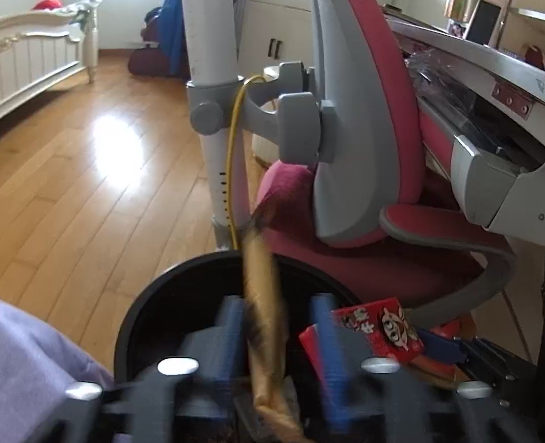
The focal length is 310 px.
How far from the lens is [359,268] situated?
40.9cm

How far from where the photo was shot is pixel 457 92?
0.772 feet

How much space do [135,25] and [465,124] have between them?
322.4 centimetres

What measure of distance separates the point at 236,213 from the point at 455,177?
409 millimetres

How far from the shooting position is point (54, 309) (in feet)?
2.146

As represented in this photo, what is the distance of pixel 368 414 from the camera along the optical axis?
0.060 meters

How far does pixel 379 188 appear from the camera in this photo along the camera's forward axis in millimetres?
309

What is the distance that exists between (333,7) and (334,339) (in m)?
0.281

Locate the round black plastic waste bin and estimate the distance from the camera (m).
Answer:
[150,315], 0.281 m

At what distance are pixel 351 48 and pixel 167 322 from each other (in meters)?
0.329

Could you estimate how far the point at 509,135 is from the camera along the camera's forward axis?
0.638 ft

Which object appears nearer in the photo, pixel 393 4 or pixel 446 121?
pixel 446 121

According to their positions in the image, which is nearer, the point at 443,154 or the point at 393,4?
the point at 443,154

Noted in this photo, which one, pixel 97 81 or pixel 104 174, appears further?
pixel 97 81

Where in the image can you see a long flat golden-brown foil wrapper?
[267,326]

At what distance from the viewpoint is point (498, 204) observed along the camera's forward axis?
17.5 cm

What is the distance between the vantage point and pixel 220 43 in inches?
15.29

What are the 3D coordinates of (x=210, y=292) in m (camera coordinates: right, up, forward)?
(-0.071, -0.081, 0.350)

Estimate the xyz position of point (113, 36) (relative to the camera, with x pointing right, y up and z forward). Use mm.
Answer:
(-1575, 1852, 2460)
